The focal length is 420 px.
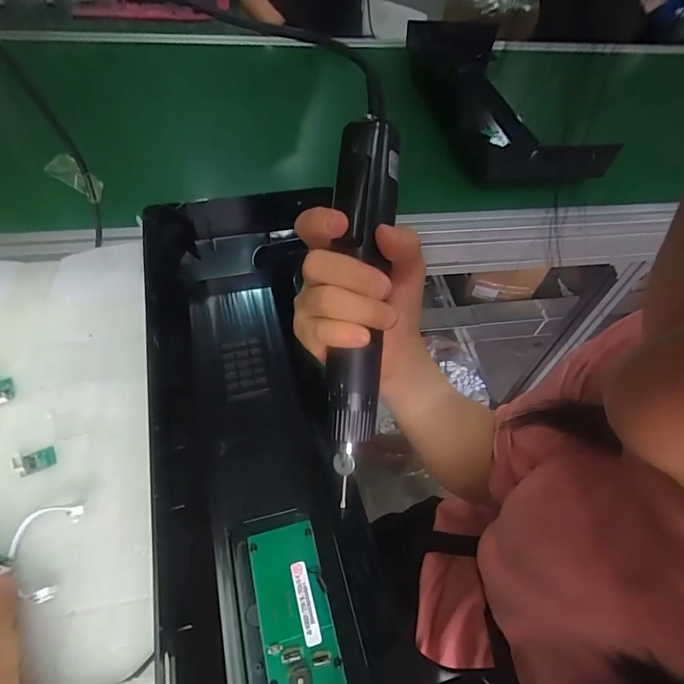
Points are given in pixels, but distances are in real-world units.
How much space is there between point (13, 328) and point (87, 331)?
0.071m

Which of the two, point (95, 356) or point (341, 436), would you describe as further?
point (95, 356)

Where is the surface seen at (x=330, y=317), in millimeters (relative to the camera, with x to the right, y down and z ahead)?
(-7, -14, 245)

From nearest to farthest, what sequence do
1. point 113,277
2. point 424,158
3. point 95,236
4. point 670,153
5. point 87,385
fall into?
point 87,385
point 113,277
point 95,236
point 424,158
point 670,153

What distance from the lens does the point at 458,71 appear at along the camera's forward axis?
0.919 metres

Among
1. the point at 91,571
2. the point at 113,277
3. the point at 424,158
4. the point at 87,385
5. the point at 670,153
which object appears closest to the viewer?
the point at 91,571

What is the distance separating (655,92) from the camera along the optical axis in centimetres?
123.4

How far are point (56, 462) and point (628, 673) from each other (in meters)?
0.389

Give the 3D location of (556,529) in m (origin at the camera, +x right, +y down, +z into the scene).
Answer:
(0.132, 0.115, 0.258)

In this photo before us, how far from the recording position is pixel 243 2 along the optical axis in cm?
102.5

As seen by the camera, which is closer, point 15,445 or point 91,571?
point 91,571

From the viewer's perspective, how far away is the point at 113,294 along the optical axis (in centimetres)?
44.1

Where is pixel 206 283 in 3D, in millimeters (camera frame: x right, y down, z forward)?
(-148, -64, 458)

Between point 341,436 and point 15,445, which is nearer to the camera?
point 341,436

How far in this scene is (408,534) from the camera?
49.2 centimetres

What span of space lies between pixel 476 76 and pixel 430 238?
630 millimetres

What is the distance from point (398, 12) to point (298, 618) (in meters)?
1.753

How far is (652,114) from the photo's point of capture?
4.154 ft

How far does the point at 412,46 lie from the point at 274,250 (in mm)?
690

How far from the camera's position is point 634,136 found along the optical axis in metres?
1.289

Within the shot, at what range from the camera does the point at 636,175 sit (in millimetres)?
1350

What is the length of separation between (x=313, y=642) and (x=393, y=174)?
30.2 cm

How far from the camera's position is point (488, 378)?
143.3 cm
